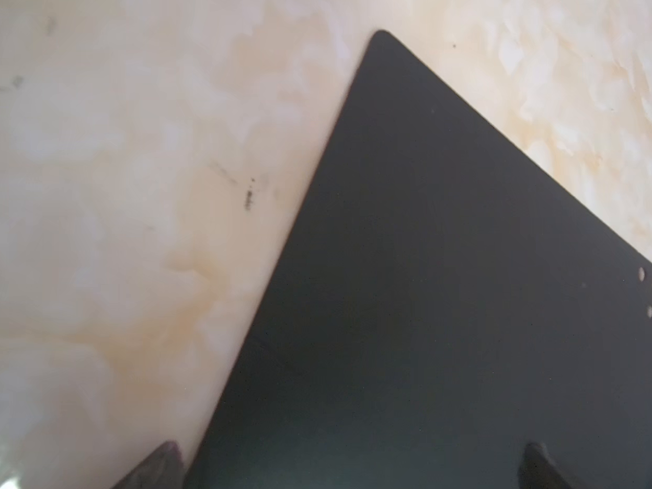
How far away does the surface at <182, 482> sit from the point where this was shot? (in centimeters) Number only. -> 9.3
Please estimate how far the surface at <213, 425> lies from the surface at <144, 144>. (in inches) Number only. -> 2.8
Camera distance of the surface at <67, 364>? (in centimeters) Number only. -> 8.5
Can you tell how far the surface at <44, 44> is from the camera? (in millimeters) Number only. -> 89
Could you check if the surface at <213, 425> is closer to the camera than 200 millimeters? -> yes
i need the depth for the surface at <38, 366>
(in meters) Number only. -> 0.083
